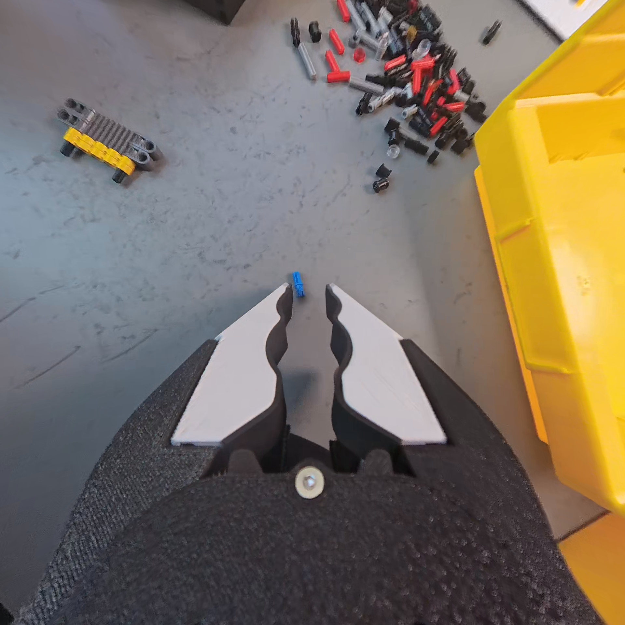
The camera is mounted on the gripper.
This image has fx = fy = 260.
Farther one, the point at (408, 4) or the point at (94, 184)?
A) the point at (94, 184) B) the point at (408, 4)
B)
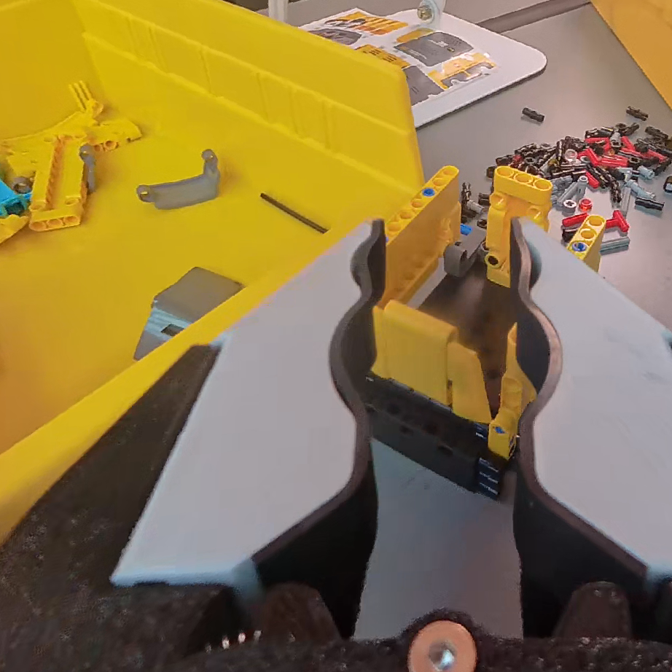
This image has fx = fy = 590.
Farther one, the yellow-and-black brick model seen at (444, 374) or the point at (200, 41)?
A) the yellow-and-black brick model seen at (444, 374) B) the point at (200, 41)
B)
